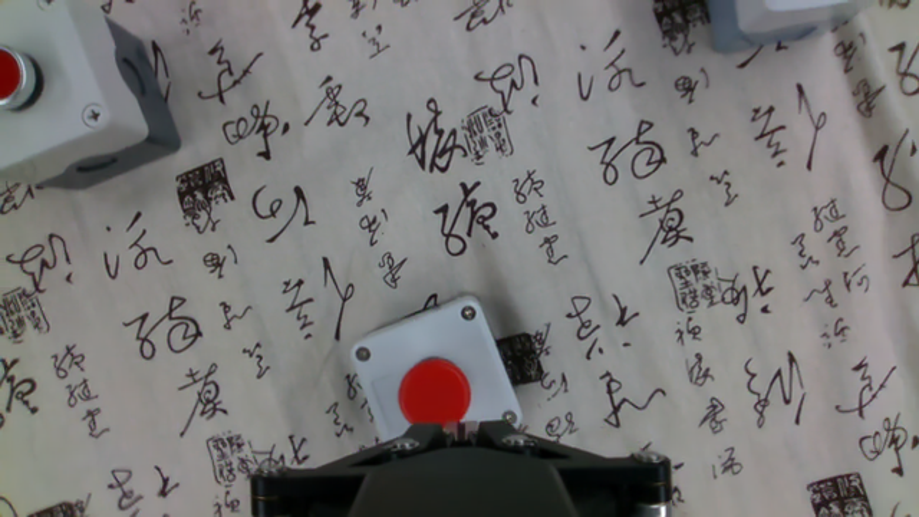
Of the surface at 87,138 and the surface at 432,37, the surface at 87,138 is higher.
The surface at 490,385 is 6.6 centimetres above the table.
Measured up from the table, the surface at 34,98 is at 8.3 centimetres.
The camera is 39.5 centimetres above the table.
